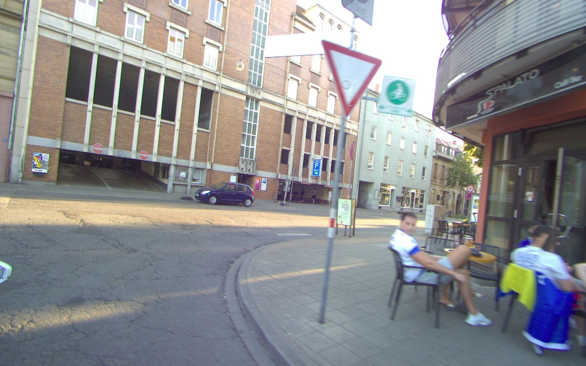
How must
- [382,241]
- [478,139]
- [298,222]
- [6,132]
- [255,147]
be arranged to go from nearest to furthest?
1. [382,241]
2. [478,139]
3. [298,222]
4. [6,132]
5. [255,147]

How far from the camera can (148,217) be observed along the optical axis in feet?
31.9

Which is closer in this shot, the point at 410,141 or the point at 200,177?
the point at 200,177

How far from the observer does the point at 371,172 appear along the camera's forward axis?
36.1m

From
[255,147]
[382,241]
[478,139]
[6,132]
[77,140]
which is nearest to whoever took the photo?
[382,241]

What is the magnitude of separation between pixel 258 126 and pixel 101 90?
14.5 m

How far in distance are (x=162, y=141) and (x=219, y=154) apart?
431cm

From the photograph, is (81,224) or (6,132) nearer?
(81,224)

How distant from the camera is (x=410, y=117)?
132 inches

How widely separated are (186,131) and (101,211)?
529 inches

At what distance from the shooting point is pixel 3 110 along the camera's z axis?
51.9 ft

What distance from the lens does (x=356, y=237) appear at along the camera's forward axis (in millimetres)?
10451

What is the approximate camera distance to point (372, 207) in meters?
36.8

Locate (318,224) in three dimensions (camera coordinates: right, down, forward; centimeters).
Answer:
(113, 149, 1411)

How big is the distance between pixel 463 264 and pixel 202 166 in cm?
2165

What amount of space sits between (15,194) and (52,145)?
19.7ft

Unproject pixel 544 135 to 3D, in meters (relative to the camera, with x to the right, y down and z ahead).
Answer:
(5.35, -1.14, 6.45)

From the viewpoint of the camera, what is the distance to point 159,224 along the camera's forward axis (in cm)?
864

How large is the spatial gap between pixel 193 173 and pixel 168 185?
2998 millimetres

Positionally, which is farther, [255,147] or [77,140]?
[255,147]

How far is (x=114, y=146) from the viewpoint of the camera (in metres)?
19.3

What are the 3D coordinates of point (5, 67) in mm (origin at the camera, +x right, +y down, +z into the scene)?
(-15158, -6259, 15777)

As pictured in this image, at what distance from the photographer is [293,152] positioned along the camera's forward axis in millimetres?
28249
